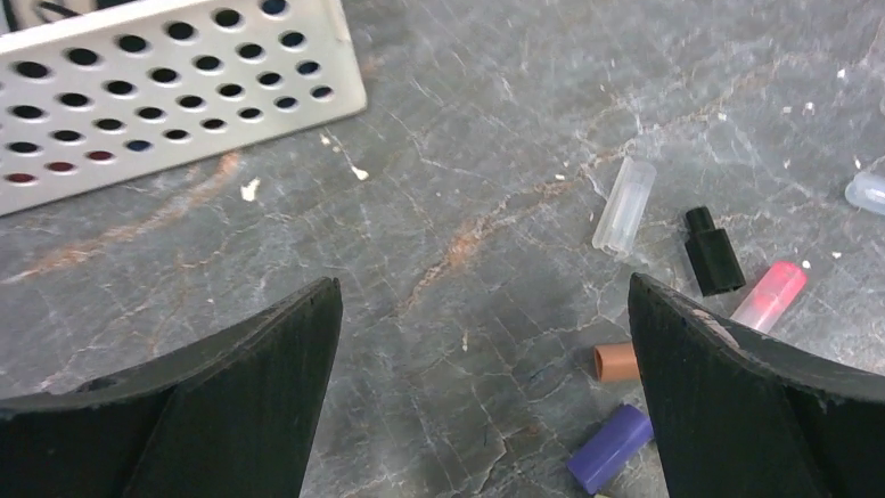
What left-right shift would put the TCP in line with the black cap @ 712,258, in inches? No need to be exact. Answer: Right by 3 inches
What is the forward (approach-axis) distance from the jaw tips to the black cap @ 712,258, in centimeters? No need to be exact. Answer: 3 centimeters
